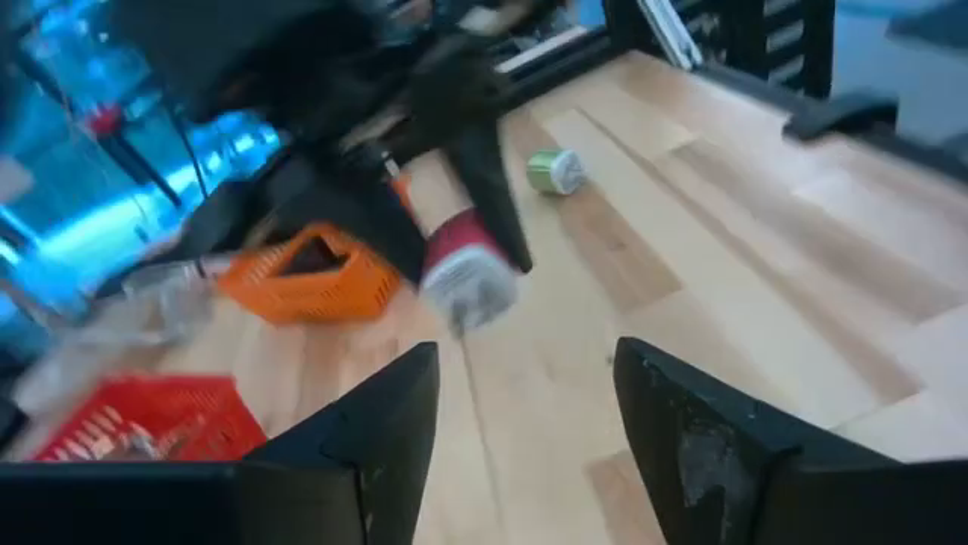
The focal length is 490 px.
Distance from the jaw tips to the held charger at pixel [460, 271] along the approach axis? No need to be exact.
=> Around 6 centimeters.
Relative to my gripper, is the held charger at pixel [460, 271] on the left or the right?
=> Left.
